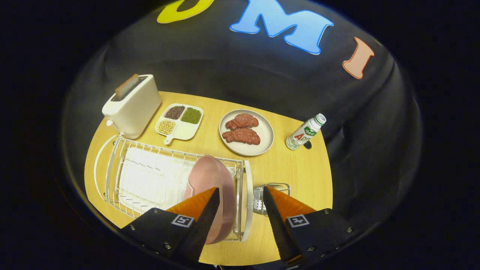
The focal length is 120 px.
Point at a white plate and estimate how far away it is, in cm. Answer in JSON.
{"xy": [249, 150], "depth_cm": 38.9}
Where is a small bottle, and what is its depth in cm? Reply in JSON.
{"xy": [309, 128], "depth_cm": 33.9}
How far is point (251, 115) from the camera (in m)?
0.462
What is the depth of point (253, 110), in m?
0.517
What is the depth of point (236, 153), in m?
0.380
